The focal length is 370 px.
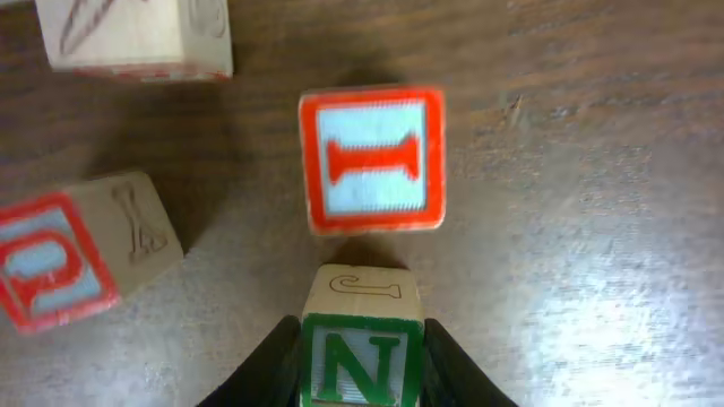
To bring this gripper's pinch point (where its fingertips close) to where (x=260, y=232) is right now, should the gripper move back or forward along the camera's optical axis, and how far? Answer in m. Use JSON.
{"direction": "forward", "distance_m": 0.022}

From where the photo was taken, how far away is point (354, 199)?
0.081 m

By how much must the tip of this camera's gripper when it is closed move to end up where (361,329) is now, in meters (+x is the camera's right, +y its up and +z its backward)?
(0.001, 0.007, 0.013)

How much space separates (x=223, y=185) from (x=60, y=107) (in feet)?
0.178

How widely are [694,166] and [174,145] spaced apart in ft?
0.511

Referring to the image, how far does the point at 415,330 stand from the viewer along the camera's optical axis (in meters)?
0.083

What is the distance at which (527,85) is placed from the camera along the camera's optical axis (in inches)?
4.13

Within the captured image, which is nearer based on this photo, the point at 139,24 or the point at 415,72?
the point at 139,24

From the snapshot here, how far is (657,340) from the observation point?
4.71 inches

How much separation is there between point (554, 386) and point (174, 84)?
15.7 cm

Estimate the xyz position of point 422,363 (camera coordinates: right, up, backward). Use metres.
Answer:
(0.014, -0.036, -0.082)

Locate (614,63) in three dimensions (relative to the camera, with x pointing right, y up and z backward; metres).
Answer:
(0.072, 0.039, -0.103)

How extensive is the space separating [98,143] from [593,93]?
0.148m

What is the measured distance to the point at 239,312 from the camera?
123 mm

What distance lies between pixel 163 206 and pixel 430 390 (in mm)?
94

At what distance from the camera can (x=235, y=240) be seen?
0.386ft

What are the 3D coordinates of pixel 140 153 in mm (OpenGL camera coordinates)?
(-67, 15, -112)

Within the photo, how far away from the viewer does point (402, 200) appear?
8.0 centimetres

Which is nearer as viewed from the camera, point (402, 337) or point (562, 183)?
point (402, 337)

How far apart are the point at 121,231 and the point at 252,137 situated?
0.141ft

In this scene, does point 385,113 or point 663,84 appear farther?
point 663,84

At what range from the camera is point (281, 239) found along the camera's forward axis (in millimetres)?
117

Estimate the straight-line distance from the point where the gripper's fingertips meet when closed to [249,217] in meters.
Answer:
0.050

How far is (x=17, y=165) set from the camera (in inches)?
4.51

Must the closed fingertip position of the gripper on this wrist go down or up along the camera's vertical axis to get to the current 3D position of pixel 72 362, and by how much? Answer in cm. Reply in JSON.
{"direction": "down", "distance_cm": 2.2}
